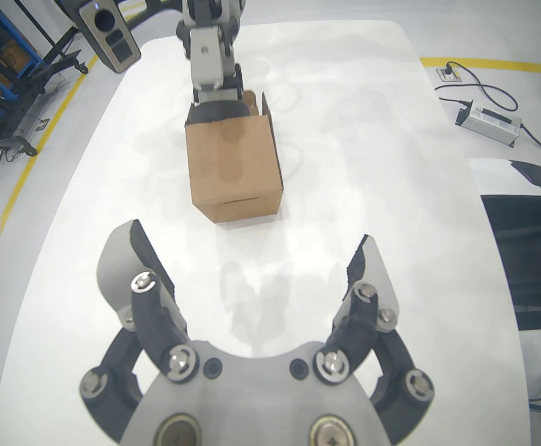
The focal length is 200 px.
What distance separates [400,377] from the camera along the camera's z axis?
6.5cm

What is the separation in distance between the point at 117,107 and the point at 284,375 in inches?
20.21

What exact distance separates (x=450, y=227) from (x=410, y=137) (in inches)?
5.53

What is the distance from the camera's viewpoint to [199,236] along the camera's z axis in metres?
0.256

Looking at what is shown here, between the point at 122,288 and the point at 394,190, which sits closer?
the point at 122,288

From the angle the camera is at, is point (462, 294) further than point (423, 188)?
No

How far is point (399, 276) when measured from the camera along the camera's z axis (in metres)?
0.210

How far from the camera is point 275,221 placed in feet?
0.825

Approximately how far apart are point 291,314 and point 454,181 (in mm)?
265

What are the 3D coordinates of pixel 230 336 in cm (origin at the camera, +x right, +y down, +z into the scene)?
(-2.9, 11.4, 20.6)

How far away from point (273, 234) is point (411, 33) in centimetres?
200.5

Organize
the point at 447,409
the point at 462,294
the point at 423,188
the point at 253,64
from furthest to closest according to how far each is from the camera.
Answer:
1. the point at 253,64
2. the point at 423,188
3. the point at 462,294
4. the point at 447,409

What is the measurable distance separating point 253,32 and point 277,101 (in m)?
0.237

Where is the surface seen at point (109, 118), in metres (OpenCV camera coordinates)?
(-0.285, -0.206, 0.370)

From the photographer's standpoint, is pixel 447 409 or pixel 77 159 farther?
pixel 77 159

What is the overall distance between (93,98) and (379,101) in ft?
7.008

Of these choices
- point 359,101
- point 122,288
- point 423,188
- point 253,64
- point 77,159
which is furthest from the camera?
point 77,159

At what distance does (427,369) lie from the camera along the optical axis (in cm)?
17.4

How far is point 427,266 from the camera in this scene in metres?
0.210

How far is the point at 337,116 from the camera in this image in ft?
1.012

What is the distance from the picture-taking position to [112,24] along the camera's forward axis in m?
0.157

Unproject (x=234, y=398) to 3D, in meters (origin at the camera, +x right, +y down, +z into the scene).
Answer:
(-0.006, 0.046, 0.052)

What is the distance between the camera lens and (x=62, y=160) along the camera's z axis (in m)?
1.314
